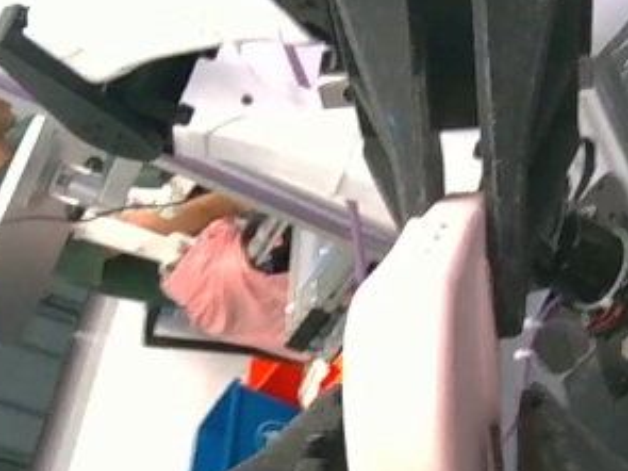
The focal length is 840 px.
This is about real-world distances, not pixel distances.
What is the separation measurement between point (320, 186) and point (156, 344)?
1482mm

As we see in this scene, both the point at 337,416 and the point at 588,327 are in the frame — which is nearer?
the point at 337,416

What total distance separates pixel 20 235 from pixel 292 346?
38.7 cm

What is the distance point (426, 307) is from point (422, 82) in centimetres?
9.4

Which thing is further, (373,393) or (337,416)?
(337,416)

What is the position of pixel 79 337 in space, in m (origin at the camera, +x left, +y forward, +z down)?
(0.734, 2.784, 0.330)

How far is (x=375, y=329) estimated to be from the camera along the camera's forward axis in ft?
0.339

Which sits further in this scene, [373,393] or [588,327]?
[588,327]

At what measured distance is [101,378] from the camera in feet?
8.913

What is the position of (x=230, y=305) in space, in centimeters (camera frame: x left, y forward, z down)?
(14.6, 155.1, 12.9)

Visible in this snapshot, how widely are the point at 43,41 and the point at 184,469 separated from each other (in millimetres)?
2326

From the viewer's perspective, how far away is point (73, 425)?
256.3 centimetres

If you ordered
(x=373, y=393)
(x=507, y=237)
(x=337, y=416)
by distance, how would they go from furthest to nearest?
1. (x=507, y=237)
2. (x=337, y=416)
3. (x=373, y=393)

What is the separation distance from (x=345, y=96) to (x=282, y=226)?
1.235 meters

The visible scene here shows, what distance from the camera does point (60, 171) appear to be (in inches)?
40.18

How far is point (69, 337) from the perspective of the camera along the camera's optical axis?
276.8cm

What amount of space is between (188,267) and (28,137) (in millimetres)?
600

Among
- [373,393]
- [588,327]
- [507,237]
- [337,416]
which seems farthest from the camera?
[588,327]

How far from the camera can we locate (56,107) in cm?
51.7

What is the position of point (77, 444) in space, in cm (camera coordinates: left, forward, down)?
(67.9, 252.4, 61.0)

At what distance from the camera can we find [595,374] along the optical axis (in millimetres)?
589

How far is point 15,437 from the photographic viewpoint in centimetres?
243.8

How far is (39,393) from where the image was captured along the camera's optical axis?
257.2 cm
